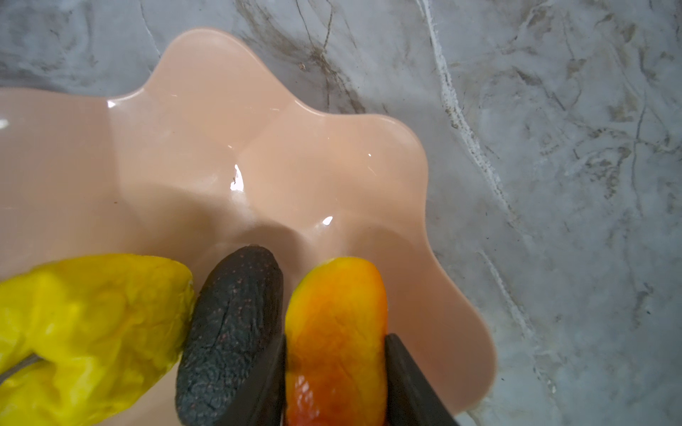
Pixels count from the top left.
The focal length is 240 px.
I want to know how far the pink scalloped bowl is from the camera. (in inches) ~5.4 in
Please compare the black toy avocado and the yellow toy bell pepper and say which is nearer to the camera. the yellow toy bell pepper
